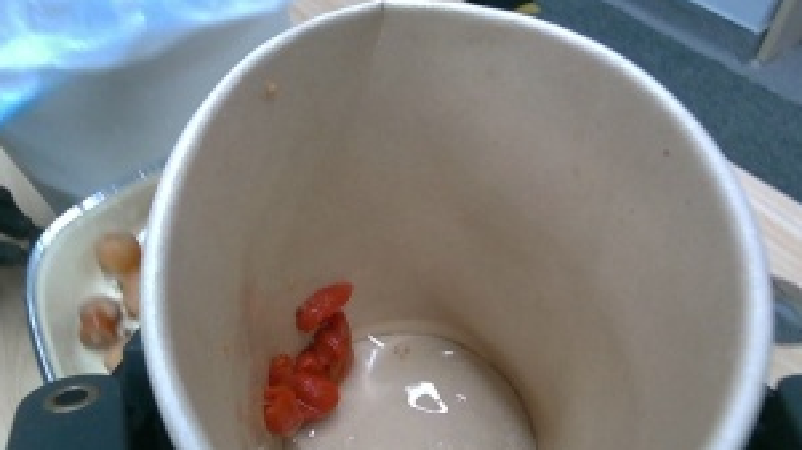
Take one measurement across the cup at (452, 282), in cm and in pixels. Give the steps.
Real size ≈ 7.5 cm
Edges: (145, 282), (766, 282)
Apparent size = 766 - 145 = 621 px
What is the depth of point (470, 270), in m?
0.160
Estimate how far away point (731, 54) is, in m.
1.436
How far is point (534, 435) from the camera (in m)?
0.159
